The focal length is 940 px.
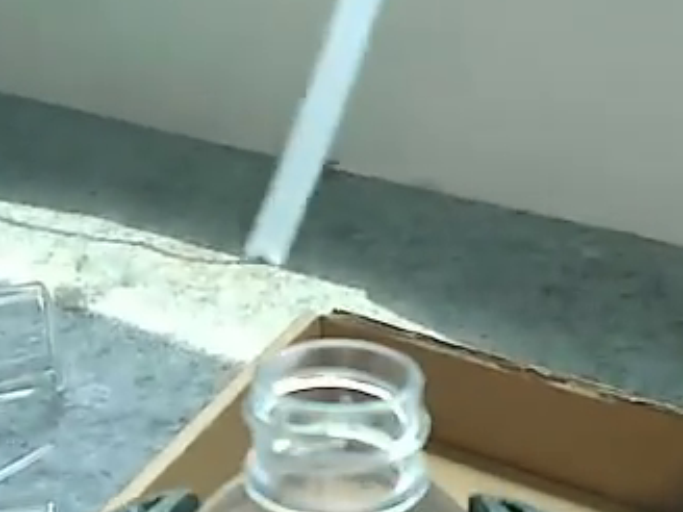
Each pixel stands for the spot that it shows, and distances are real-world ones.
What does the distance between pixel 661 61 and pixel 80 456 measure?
302 mm

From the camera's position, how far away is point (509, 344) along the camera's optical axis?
0.387m

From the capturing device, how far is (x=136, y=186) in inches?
19.92

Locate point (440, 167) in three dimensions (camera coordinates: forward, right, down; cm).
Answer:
(50.3, 5.3, -4.7)

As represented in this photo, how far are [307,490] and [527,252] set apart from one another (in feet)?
1.208

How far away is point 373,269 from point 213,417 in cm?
17.3

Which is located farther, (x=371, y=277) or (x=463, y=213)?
(x=463, y=213)

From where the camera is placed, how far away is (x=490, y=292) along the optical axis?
0.422 meters

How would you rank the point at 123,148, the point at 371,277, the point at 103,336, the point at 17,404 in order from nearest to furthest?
the point at 17,404, the point at 103,336, the point at 371,277, the point at 123,148

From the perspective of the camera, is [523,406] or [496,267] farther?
[496,267]

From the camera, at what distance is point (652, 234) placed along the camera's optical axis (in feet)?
1.532

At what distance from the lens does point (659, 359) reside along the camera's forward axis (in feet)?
1.248

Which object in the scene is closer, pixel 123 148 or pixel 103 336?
pixel 103 336

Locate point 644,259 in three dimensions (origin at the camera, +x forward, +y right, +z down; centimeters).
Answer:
(45.0, 14.6, 0.2)

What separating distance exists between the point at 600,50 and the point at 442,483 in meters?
0.232

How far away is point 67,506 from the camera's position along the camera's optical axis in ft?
0.994

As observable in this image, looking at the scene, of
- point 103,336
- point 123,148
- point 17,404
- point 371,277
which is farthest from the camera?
point 123,148

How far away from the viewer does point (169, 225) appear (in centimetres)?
46.9

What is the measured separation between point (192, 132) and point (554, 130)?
217mm

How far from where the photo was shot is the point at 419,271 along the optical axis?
43.6 centimetres

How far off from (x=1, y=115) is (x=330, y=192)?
0.220 meters

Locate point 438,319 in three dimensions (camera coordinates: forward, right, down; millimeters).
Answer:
(402, 42, 27)

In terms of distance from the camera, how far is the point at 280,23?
508 millimetres
